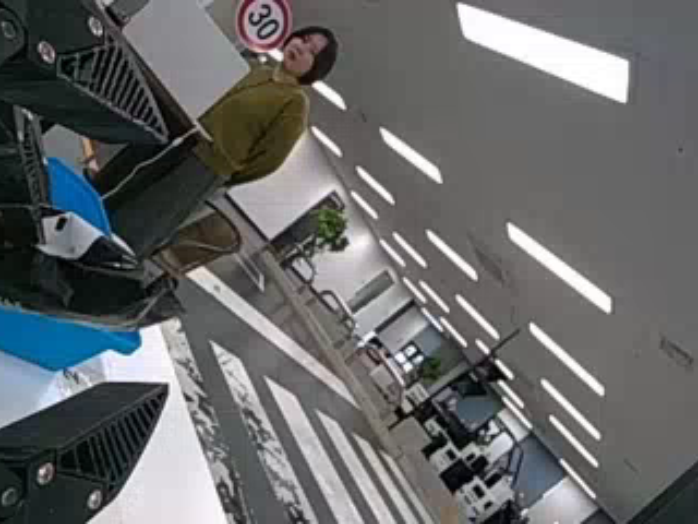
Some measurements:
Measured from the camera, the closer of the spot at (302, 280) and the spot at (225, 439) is the spot at (225, 439).
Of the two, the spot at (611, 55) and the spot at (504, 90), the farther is the spot at (504, 90).
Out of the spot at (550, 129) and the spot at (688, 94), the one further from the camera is the spot at (550, 129).
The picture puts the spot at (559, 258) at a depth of 451cm.
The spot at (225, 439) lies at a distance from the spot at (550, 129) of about 291cm.
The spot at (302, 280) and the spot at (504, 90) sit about 452cm from each other.
